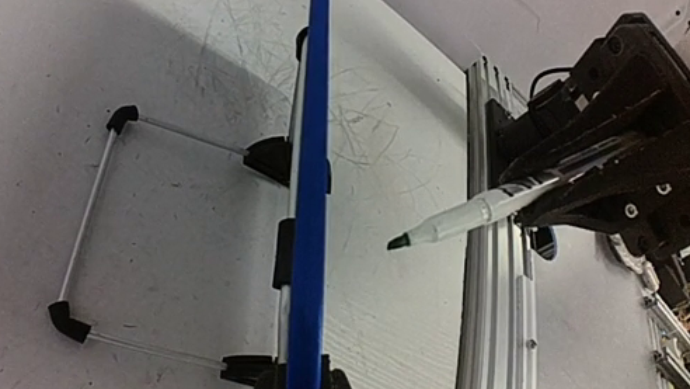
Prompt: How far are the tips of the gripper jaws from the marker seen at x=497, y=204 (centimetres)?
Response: About 8.3 centimeters

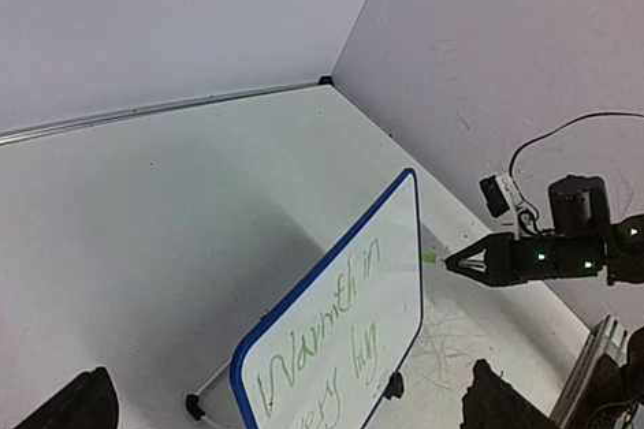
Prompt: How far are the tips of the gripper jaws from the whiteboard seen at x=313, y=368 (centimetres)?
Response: About 22.9 centimeters

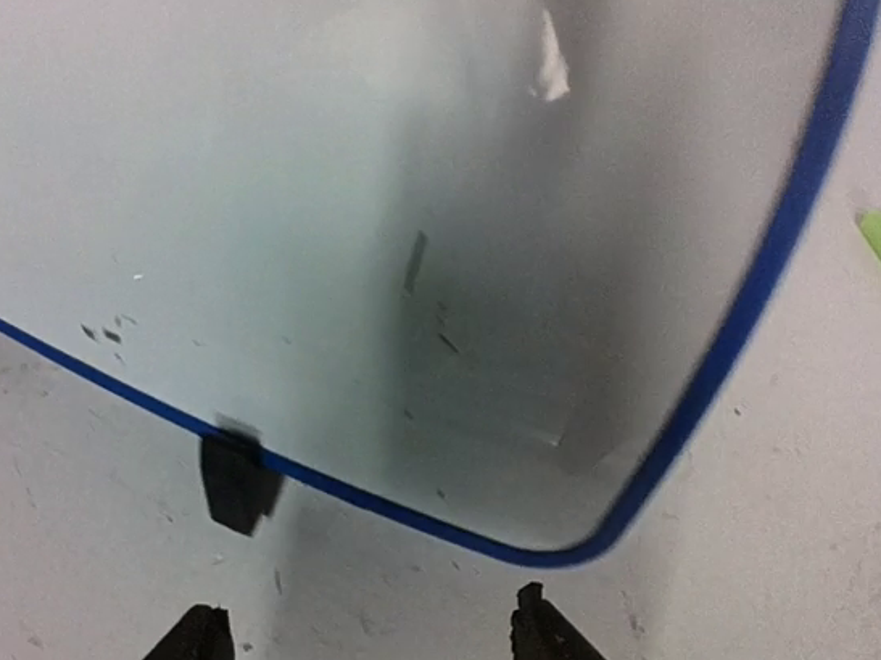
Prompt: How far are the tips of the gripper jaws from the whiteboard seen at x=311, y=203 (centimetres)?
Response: About 7.7 centimeters

